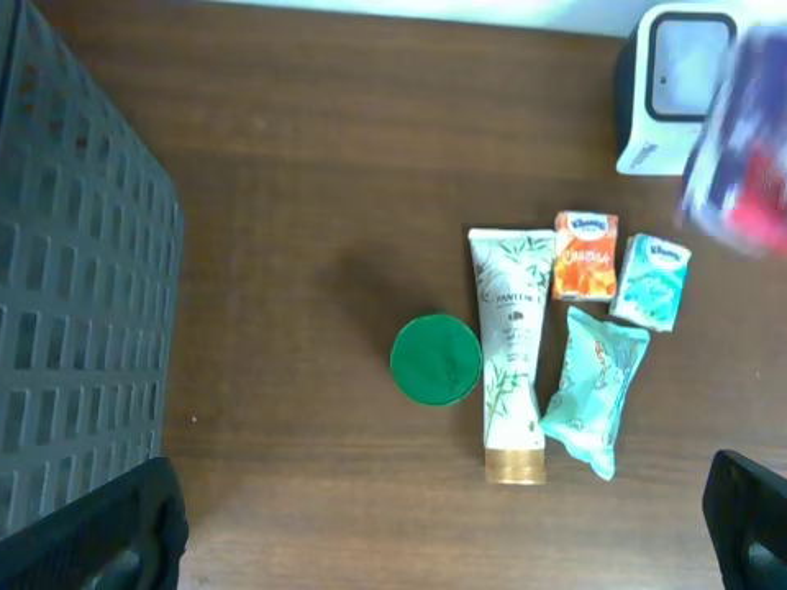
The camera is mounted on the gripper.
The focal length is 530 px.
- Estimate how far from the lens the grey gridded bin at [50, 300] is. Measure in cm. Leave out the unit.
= 26.7
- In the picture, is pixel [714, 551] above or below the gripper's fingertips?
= below
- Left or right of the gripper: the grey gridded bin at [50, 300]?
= left
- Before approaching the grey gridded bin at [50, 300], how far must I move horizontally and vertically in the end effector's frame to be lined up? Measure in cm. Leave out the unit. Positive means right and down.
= -20.2, 4.8
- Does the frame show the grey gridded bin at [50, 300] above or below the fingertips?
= above
